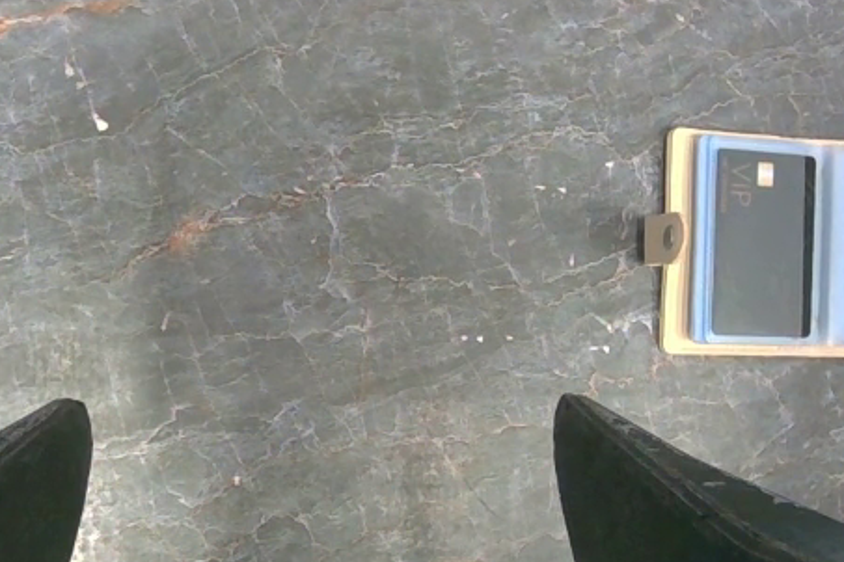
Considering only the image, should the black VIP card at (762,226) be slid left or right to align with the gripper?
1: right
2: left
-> 2
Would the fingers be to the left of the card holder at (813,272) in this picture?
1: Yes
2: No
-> 1
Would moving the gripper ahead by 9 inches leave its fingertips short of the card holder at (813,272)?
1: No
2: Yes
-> 1
